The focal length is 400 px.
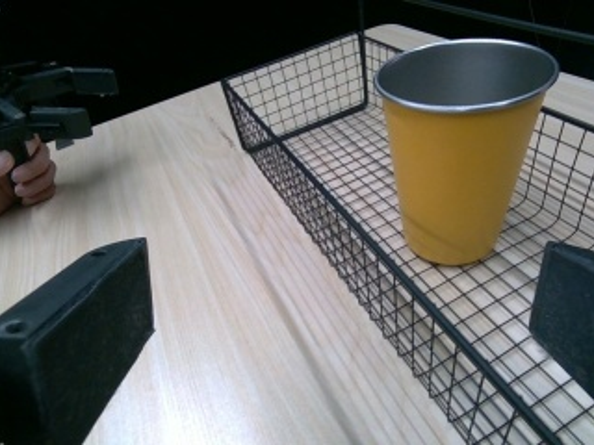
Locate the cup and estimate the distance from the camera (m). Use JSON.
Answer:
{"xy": [461, 158], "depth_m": 0.189}

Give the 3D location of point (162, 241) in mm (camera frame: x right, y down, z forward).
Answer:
(-109, 16, 329)

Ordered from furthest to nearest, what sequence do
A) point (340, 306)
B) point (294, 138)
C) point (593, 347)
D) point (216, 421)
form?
1. point (294, 138)
2. point (340, 306)
3. point (216, 421)
4. point (593, 347)

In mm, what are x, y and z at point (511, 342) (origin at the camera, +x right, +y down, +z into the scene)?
(112, 62, 208)

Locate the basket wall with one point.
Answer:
(325, 230)

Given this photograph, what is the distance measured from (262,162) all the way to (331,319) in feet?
0.64

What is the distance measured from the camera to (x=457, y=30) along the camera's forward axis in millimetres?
1440

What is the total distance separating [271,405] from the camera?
209 millimetres

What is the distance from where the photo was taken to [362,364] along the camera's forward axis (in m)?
0.22

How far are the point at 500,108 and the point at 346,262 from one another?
0.458 feet

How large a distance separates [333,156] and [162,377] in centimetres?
23.6

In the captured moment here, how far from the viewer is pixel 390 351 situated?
22.0 centimetres

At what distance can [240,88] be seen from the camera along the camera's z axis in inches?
21.88

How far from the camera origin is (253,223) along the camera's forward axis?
32.6 cm

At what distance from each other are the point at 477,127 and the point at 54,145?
522mm

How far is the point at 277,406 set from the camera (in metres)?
0.21

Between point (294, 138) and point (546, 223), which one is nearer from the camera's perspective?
point (546, 223)

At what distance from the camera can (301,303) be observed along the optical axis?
0.838 feet

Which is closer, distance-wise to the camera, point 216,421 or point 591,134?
point 216,421
